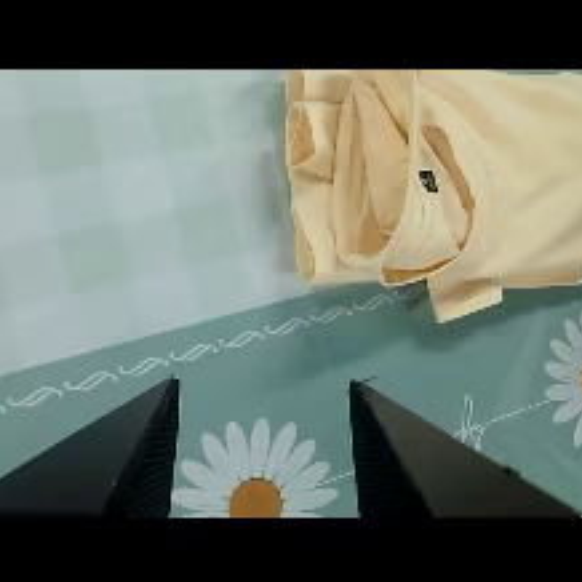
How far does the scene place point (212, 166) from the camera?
1.442 feet

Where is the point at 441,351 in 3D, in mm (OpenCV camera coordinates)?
(114, 45, 486)

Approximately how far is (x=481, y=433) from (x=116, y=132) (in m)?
0.34

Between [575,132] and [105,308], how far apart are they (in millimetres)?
362

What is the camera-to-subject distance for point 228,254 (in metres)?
0.44

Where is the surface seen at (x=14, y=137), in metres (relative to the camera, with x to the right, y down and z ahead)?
(-0.173, -0.096, 0.399)

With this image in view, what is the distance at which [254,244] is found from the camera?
445 millimetres

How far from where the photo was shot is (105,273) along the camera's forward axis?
0.41 metres

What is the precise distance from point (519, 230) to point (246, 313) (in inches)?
7.98

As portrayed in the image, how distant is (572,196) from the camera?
47.8 centimetres

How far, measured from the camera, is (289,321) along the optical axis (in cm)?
44.8

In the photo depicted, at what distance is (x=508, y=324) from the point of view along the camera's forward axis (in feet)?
1.67

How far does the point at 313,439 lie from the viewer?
446mm

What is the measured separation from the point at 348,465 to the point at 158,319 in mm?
169

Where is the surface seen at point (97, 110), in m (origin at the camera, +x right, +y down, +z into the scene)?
(-0.126, -0.118, 0.417)

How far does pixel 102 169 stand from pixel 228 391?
16.7 centimetres

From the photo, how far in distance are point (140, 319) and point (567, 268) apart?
319mm

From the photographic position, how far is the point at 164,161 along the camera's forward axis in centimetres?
42.9
